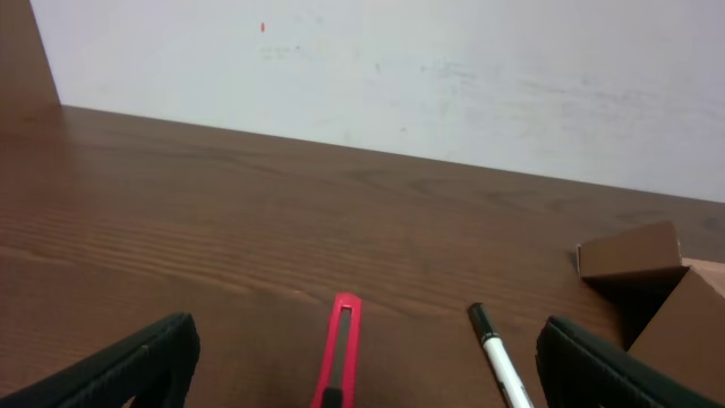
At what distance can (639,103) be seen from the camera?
55.2 cm

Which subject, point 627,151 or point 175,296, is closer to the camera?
point 175,296

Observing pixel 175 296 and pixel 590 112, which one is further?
pixel 590 112

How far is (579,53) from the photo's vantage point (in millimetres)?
526

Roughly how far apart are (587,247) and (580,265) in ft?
0.07

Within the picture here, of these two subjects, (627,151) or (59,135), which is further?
(627,151)

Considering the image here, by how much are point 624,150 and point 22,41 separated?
96.4 centimetres

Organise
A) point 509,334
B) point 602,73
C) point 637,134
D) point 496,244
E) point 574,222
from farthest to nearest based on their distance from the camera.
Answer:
point 637,134 → point 602,73 → point 574,222 → point 496,244 → point 509,334

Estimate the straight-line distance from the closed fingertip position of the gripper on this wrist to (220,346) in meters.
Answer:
0.22

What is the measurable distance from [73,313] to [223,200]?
195 millimetres

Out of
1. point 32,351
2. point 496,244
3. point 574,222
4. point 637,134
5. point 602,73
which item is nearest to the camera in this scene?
point 32,351

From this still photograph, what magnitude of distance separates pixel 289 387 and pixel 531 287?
25.7 centimetres

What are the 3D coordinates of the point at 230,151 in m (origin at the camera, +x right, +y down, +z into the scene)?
(-0.206, -0.082, 0.564)

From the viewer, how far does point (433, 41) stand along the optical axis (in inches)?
21.13

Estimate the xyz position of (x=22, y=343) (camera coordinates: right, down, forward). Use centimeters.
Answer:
(-24.3, 9.9, 25.8)

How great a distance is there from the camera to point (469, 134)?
60.0 centimetres

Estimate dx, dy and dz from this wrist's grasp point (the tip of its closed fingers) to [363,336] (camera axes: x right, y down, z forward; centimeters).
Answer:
(-0.1, 7.3, 20.4)

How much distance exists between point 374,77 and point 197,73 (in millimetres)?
287

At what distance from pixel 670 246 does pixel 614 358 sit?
287 millimetres

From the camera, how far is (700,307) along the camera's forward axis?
0.823 ft

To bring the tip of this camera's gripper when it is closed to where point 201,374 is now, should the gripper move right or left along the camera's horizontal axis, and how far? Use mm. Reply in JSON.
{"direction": "left", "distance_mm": 113}

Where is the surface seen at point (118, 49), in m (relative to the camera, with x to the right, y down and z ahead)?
(-0.397, -0.250, 0.586)

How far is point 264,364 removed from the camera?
0.877ft

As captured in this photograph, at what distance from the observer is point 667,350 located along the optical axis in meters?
0.27

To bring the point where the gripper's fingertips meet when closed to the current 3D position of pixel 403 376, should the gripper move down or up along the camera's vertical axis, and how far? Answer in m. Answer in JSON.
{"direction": "down", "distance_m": 0.094}

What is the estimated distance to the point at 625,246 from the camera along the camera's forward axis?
13.27 inches

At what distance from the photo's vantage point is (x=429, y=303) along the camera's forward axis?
0.34 m
